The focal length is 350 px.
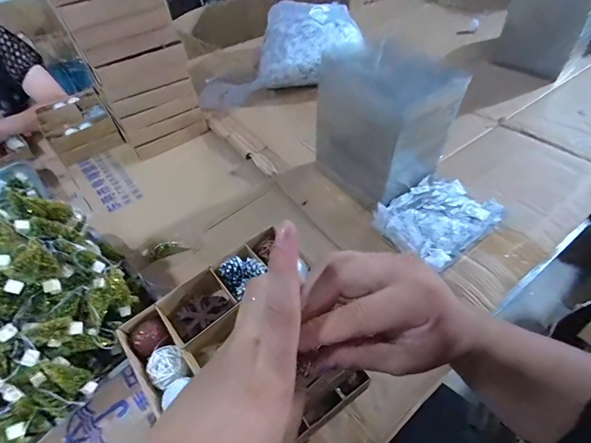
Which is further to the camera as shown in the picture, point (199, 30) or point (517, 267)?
point (199, 30)

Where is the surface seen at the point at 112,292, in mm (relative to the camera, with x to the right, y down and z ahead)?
(-287, 112, 540)

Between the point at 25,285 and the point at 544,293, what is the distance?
158.1cm

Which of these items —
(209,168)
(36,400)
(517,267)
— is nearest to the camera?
(36,400)

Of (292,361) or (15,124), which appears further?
(15,124)

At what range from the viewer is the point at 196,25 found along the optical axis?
1796mm

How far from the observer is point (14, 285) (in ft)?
1.518

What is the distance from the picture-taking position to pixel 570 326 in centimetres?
60.9

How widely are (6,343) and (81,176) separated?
21.65 inches

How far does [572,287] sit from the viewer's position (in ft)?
4.174

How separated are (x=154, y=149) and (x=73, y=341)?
543 millimetres

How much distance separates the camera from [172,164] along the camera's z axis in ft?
2.783

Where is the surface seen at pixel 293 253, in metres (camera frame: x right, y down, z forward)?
(-0.001, 0.017, 0.188)

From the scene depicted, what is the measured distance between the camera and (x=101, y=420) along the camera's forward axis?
0.512 meters

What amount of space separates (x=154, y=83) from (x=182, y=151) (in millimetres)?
173

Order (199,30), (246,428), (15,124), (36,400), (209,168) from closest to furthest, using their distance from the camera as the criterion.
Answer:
(246,428), (36,400), (209,168), (15,124), (199,30)

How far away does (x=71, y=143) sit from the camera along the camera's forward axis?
924mm

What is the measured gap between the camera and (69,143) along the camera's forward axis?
92.2cm

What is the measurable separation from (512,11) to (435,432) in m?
1.366

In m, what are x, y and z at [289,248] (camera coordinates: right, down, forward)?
(-0.003, 0.015, 0.189)

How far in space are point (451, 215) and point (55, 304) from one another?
2.242 ft

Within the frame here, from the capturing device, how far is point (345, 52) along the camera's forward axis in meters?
1.005

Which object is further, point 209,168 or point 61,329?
point 209,168
